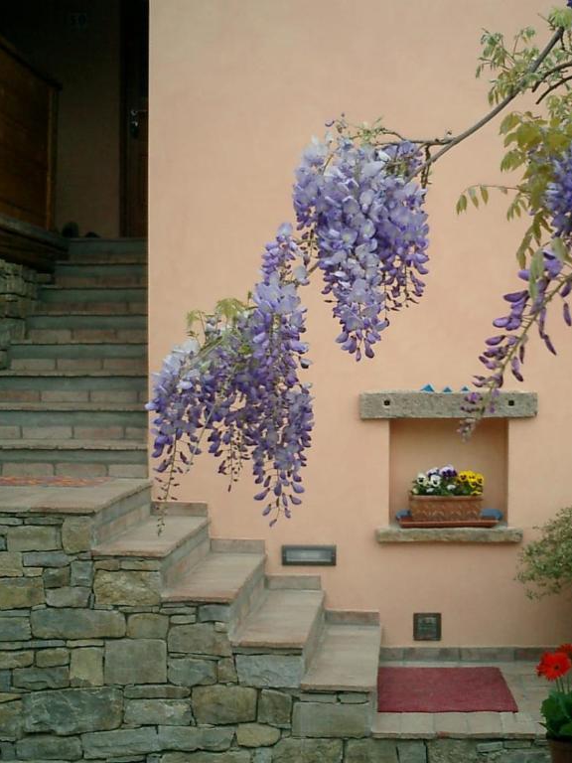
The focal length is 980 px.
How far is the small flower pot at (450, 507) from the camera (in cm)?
475.4
